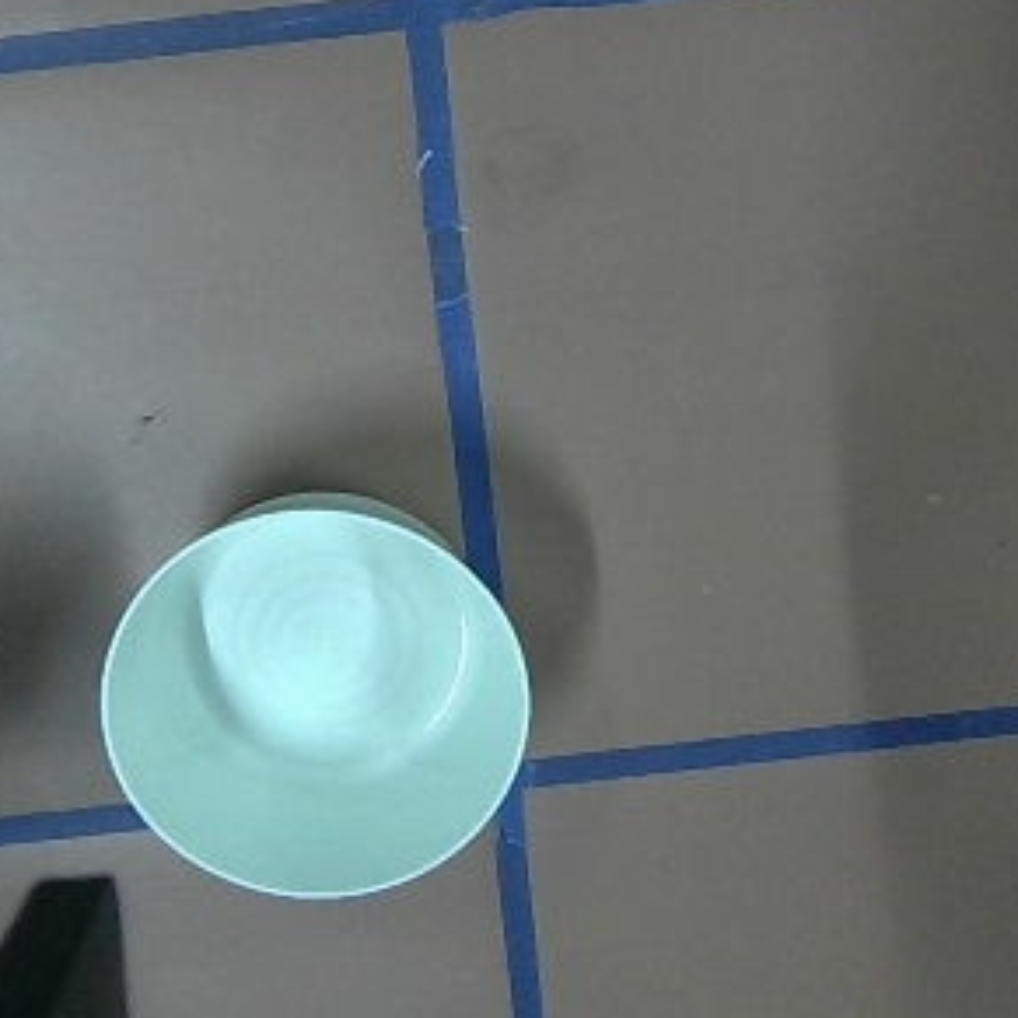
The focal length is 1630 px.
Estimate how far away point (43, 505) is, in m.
0.48
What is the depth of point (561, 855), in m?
0.51
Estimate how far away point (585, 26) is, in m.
0.45
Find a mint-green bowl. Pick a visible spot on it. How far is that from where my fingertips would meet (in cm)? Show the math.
Where the fingertips would meet: pixel (606, 904), depth ≈ 16.0 cm
Mint-green bowl: pixel (313, 687), depth ≈ 49.5 cm
Forward = object depth − fingertip depth = 49.5 − 16.0 = 33.5 cm
Right of the fingertips ≈ -6.5 cm
Down from the fingertips ≈ 5.5 cm
Straight-line distance = √(forward² + right² + down²) = √(33.5² + (-6.5)² + 5.5²) = 34.6 cm
